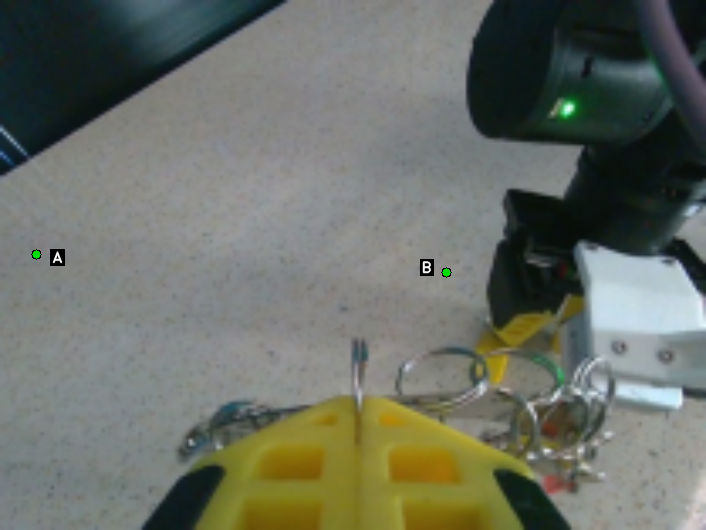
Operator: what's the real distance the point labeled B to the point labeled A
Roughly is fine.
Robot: 385 mm
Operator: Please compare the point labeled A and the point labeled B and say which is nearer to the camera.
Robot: the point labeled B
